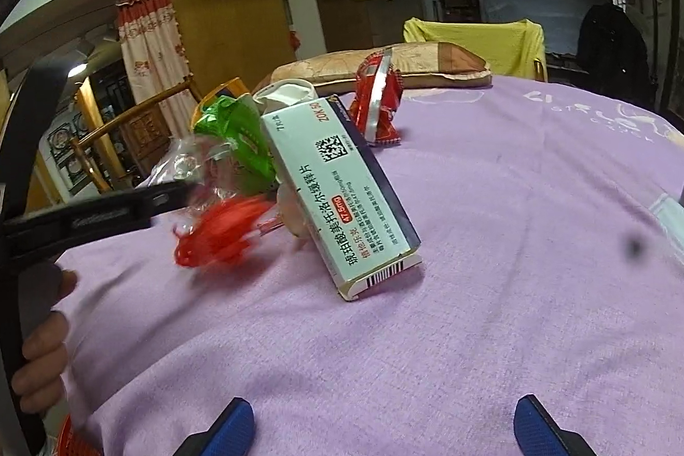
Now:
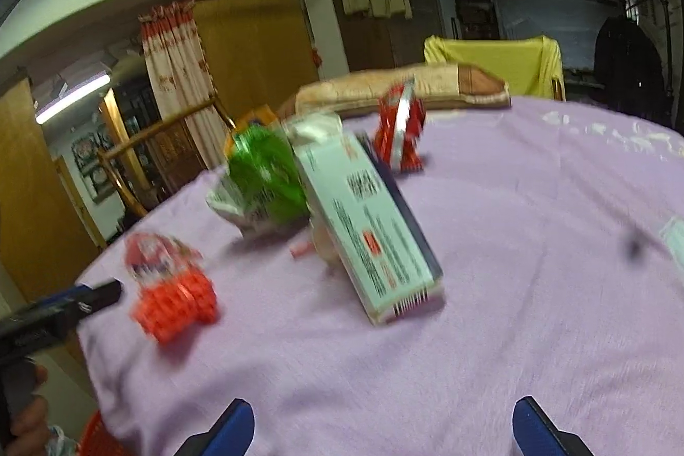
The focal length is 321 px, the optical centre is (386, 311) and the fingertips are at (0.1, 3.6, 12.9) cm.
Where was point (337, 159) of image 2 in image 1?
[305, 121]
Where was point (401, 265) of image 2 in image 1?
[375, 234]
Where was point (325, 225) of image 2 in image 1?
[291, 193]
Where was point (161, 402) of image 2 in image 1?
[118, 391]
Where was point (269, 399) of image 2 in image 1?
[228, 386]
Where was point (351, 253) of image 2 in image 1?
[319, 221]
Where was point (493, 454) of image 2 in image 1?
[482, 445]
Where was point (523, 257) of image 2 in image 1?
[508, 230]
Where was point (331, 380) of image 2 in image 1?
[297, 363]
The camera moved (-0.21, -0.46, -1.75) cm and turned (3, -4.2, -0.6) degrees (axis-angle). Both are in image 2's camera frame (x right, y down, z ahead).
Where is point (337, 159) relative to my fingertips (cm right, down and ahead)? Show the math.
Same point in image 1: (305, 121)
Lens distortion: too large to triangulate
Depth ≈ 17.3 cm
Right of the camera ≈ -2.9 cm
Down from the camera ≈ -9.0 cm
From the fingertips = (right, down, depth) - fingertips = (-2.9, -9.0, 17.3) - (0.1, 3.6, 12.9) = (-3.0, -12.6, 4.4) cm
Would the fingertips close on that exact spot? no
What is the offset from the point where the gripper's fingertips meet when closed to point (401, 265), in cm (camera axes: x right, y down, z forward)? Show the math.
Same point in image 1: (375, 234)
Lens distortion: too large to triangulate
Depth ≈ 17.7 cm
Right of the camera = (x - centre x) · depth / focal length = (401 - 386) · 17.7 / 321 = 0.8 cm
Down from the camera = (y - centre y) · depth / focal length = (265 - 311) · 17.7 / 321 = -2.5 cm
From the fingertips = (right, down, depth) - fingertips = (0.8, -2.5, 17.7) - (0.1, 3.6, 12.9) = (0.7, -6.1, 4.8) cm
Would the fingertips close on that exact spot? no
